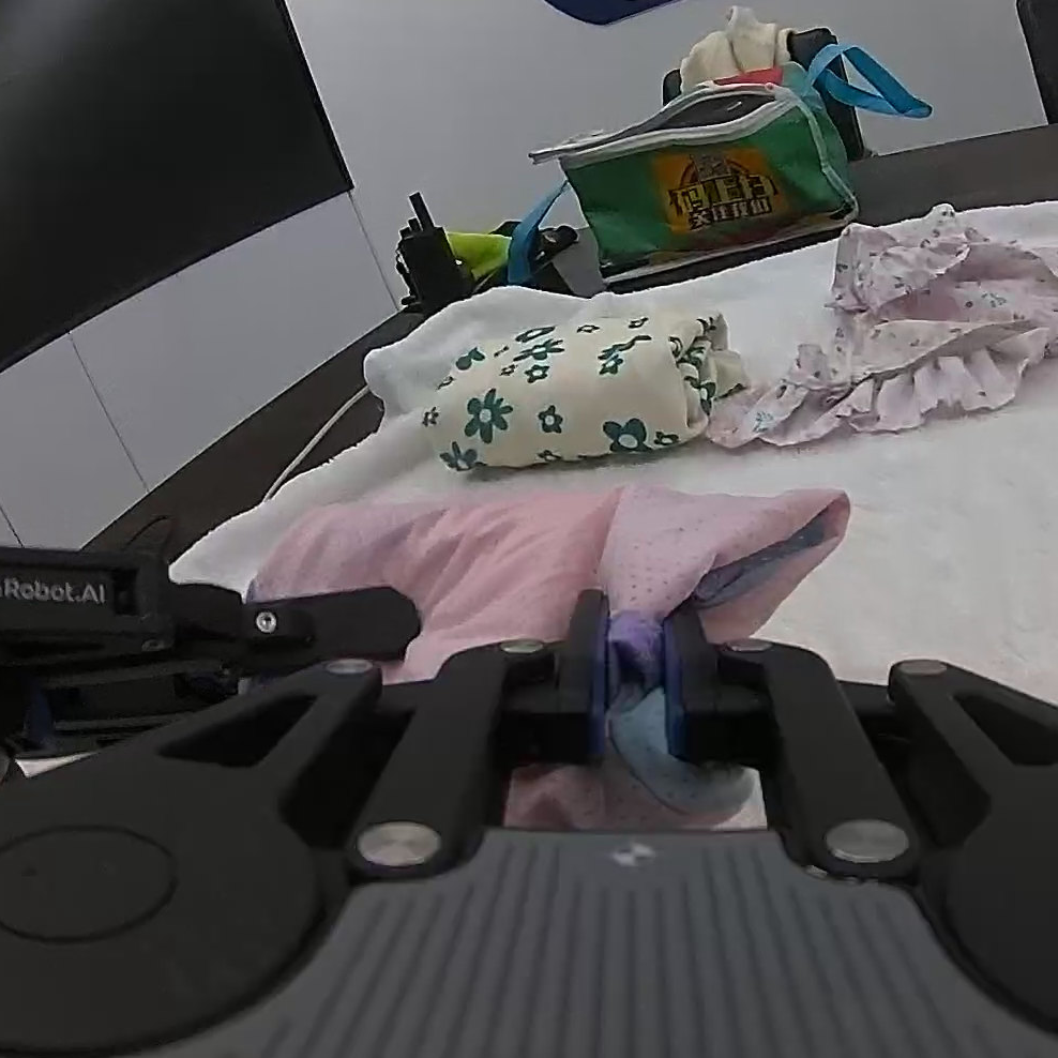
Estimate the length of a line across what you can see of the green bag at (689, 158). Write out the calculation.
Actual size ≈ 15.5 cm
Endpoints: (674, 100), (714, 252)
Apparent size = √((714 - 674)² + (252 - 100)²) = 157 px
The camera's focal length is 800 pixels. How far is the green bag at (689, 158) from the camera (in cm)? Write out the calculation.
Distance from the camera = focal length · actual size / apparent size = 800 · 15.5 / 157 = 79.0 cm
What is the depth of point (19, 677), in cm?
12.4
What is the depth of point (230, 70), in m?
2.15
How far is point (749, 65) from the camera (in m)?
1.74
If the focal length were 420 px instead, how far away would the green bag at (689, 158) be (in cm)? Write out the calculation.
Distance from the camera = focal length · actual size / apparent size = 420 · 15.5 / 157 = 41.5 cm
